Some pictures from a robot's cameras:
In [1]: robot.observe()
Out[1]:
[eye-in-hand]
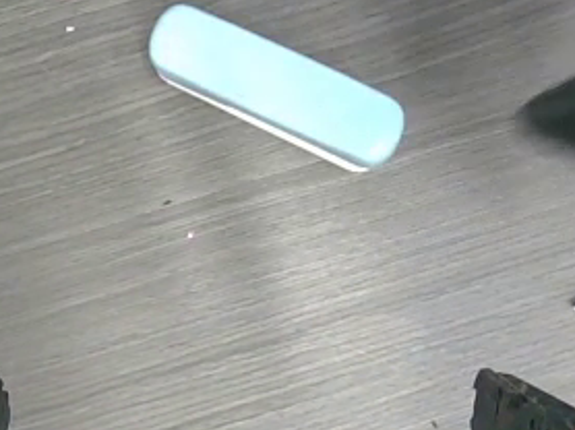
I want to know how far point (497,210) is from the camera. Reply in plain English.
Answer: Point (497,210) appears at a camera distance of 369 mm.
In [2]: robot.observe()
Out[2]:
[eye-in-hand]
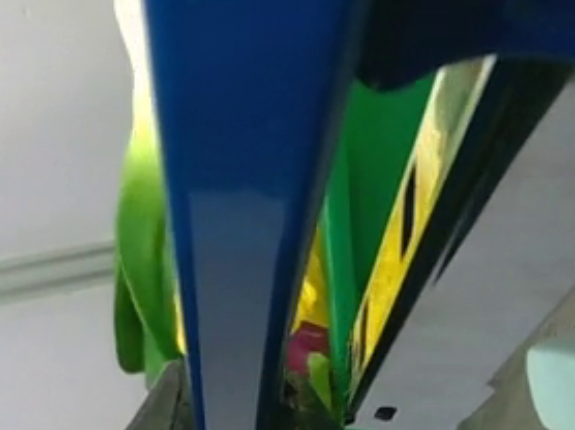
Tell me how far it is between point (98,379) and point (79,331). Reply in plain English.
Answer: The real-world distance between point (98,379) and point (79,331) is approximately 53 mm.
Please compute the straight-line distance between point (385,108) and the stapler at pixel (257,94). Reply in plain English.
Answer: The actual distance between point (385,108) and the stapler at pixel (257,94) is close to 298 mm.
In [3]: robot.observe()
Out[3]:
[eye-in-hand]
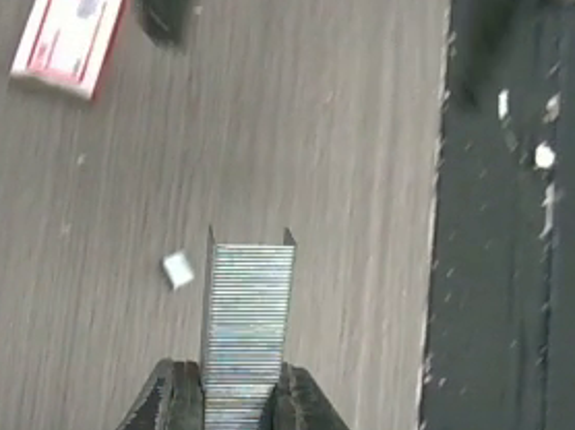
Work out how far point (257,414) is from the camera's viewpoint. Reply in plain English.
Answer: Along the camera's viewing axis, point (257,414) is 131 mm out.
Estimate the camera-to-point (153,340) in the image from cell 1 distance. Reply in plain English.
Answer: The estimated depth of point (153,340) in the image from cell 1 from the camera is 357 mm.
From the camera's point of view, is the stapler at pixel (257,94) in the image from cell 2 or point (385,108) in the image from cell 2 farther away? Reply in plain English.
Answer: Between point (385,108) in the image from cell 2 and the stapler at pixel (257,94) in the image from cell 2, the greater distance from the camera belongs to point (385,108) in the image from cell 2.
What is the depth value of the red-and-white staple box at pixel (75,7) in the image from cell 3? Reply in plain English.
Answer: Measured from the camera, the red-and-white staple box at pixel (75,7) in the image from cell 3 is 387 mm away.
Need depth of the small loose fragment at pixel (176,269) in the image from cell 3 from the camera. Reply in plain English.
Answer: Relative to the camera, the small loose fragment at pixel (176,269) in the image from cell 3 sits at a depth of 374 mm.
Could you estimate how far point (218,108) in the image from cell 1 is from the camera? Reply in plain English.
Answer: In camera coordinates, point (218,108) in the image from cell 1 has a depth of 358 mm.
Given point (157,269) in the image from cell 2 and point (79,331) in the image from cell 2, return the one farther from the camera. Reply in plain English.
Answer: When point (157,269) in the image from cell 2 and point (79,331) in the image from cell 2 are compared by camera distance, the farther is point (79,331) in the image from cell 2.
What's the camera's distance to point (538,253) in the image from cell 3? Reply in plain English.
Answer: From the lens, point (538,253) in the image from cell 3 is about 407 mm away.
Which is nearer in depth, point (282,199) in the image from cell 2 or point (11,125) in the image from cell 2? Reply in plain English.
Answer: When point (282,199) in the image from cell 2 and point (11,125) in the image from cell 2 are compared by distance to the camera, the closer is point (282,199) in the image from cell 2.
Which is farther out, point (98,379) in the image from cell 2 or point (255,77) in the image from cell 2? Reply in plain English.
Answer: Seen from the camera, of point (98,379) in the image from cell 2 and point (255,77) in the image from cell 2 the further one is point (98,379) in the image from cell 2.
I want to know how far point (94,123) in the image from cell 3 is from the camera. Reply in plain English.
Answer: Seen from the camera, point (94,123) in the image from cell 3 lies at a depth of 387 mm.
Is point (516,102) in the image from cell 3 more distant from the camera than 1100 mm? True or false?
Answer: false
